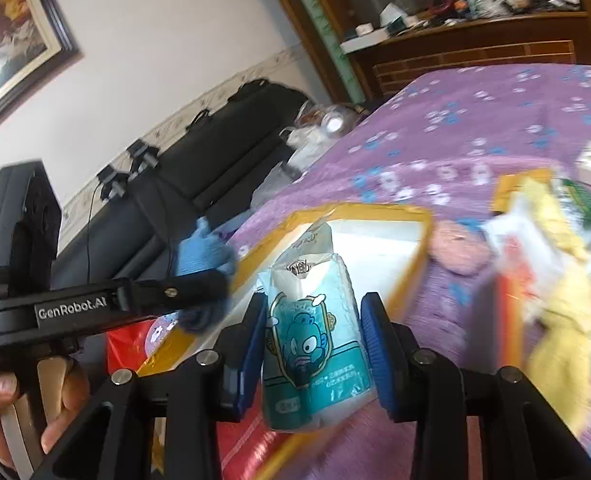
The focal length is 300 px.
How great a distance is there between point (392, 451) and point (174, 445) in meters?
0.158

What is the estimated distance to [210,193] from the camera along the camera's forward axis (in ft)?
3.944

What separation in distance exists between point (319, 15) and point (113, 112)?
1.229 m

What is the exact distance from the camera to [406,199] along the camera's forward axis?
320 millimetres

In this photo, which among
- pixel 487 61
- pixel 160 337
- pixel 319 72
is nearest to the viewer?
pixel 160 337

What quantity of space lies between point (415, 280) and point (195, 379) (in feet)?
0.619

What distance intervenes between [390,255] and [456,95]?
0.437 m

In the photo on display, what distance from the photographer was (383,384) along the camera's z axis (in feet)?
0.253

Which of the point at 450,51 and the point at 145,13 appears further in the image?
the point at 145,13

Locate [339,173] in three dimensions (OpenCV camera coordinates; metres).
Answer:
(0.068, -0.102, 0.443)

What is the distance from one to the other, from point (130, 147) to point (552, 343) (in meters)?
1.454

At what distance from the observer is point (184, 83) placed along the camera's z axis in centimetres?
129.1

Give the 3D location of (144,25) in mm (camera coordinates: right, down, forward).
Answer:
(-802, -1071, 1059)

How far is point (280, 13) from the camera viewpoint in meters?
1.523

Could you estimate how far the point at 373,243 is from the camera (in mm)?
303

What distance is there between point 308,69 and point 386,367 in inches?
79.91

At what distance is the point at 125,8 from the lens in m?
0.963

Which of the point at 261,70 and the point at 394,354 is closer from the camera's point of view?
the point at 394,354

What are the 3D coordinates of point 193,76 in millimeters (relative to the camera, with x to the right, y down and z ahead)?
(-551, -848, 1312)

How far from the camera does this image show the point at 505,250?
0.178 m

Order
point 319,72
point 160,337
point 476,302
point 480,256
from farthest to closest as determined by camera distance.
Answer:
point 319,72 → point 160,337 → point 480,256 → point 476,302

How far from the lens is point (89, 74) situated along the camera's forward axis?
97.4 centimetres

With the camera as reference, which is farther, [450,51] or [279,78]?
[279,78]
